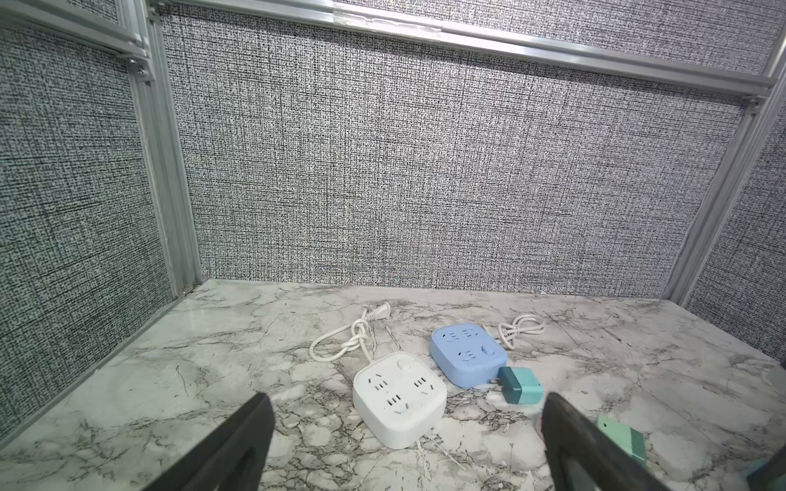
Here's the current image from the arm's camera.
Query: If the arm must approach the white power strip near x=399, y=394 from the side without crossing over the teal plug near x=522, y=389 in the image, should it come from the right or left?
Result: Left.
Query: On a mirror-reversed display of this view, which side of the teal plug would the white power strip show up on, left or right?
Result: Right.
